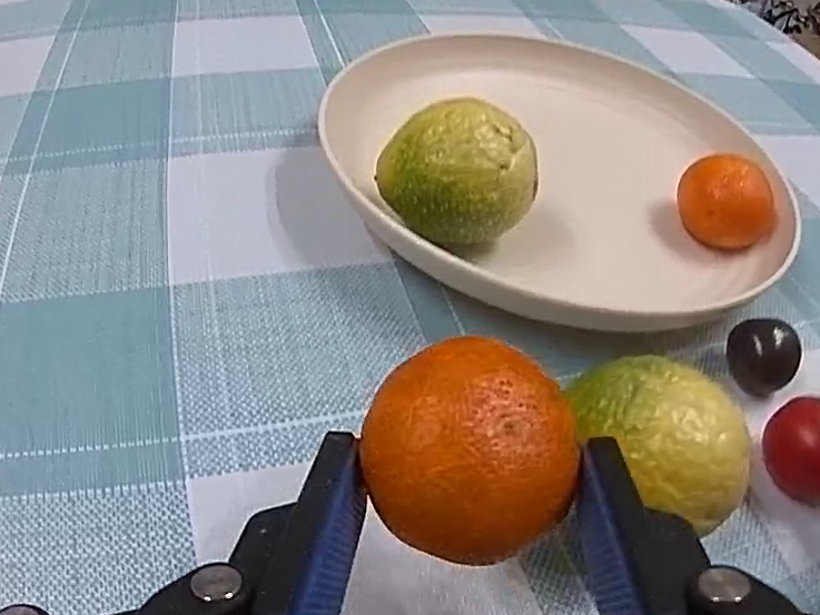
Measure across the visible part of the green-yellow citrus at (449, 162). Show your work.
Actual span ≈ 4.9 cm
Edges: (406, 119), (513, 226)
Span in the image = sqrt((513 - 406)^2 + (226 - 119)^2) = 151 px
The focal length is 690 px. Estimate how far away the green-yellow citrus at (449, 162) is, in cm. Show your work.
Depth = focal length * actual span / span in the image = 690 * 4.9 / 151 = 22.4 cm
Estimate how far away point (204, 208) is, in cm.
23.7
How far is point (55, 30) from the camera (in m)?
0.331
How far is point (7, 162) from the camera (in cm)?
23.7
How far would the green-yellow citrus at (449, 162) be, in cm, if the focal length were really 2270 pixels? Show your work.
Depth = focal length * actual span / span in the image = 2270 * 4.9 / 151 = 73.7 cm
